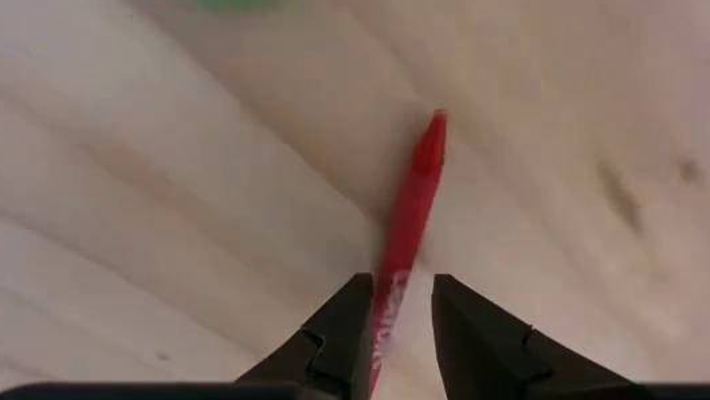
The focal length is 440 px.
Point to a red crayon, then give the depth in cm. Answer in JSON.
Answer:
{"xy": [408, 214], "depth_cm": 10.7}

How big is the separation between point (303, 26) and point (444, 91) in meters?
0.034

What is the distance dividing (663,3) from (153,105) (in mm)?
116

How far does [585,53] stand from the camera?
0.331 ft

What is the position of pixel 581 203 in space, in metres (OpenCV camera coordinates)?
(0.062, 0.001, 0.116)

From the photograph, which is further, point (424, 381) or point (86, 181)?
point (424, 381)

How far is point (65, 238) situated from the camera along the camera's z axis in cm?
10.0

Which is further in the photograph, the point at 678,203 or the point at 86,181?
the point at 678,203

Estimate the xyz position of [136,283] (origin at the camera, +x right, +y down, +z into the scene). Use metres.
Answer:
(-0.053, 0.021, 0.106)

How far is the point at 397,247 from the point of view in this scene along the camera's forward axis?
0.361ft

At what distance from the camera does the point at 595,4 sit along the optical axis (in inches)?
3.83

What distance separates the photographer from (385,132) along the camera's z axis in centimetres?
10.1

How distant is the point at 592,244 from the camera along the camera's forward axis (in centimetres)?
12.2

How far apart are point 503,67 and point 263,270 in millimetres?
75

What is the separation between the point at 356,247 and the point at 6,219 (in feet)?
0.258

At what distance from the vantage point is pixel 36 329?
0.107m

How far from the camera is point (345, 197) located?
106mm

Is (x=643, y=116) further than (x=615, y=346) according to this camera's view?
No
